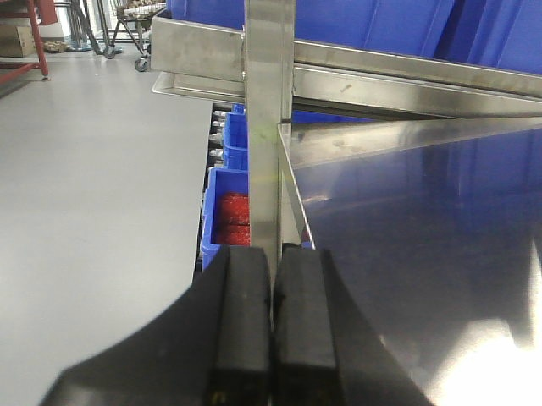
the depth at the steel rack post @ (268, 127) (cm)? The camera is 58.0 cm from the steel rack post @ (268, 127).
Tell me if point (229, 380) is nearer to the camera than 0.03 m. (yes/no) No
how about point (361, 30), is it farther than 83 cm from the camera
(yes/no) No
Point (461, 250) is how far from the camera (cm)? Point (461, 250) sits about 32.1 cm away.
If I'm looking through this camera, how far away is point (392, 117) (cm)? 61.6 cm from the camera.
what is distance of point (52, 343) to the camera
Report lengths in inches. Point (52, 343) sits about 44.3 in away.
